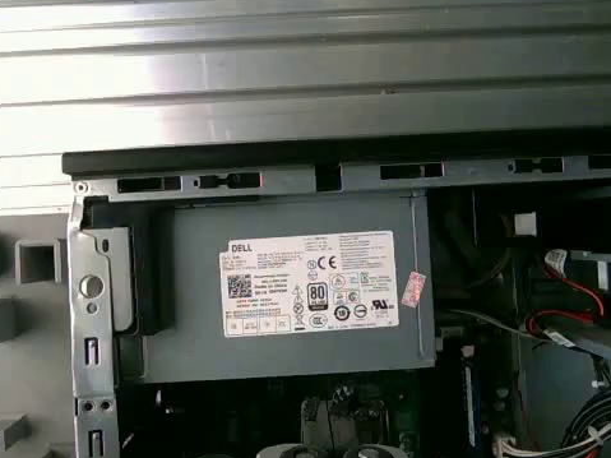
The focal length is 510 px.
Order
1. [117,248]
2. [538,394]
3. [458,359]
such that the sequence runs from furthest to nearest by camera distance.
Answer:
[538,394] → [458,359] → [117,248]

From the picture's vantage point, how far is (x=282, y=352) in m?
0.223

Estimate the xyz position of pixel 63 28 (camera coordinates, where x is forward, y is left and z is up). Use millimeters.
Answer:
(377, 185, 153)

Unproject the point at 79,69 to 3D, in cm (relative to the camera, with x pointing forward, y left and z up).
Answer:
(37.7, 17.1, 12.1)

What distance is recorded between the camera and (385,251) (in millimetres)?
225

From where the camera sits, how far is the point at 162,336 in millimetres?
220

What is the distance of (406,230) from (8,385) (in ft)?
1.044

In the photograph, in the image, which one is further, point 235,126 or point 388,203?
point 235,126

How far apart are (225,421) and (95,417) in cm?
16.9

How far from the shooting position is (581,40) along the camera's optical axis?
1.288 ft

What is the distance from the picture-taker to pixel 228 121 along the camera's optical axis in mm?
381

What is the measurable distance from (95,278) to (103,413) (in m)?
0.056

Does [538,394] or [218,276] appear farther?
[538,394]

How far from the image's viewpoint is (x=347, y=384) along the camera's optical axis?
365 mm

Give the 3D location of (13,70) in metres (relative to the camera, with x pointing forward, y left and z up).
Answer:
(0.375, 0.222, 0.120)

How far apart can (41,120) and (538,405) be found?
43.2 centimetres

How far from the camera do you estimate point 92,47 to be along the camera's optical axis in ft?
1.239

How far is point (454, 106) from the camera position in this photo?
0.387 metres

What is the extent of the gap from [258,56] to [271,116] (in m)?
0.047

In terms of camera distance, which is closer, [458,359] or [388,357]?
[388,357]

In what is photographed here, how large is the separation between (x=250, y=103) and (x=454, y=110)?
0.156 metres

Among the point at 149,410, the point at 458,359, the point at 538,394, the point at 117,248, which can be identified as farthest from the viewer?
the point at 538,394

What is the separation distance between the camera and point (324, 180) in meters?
0.217
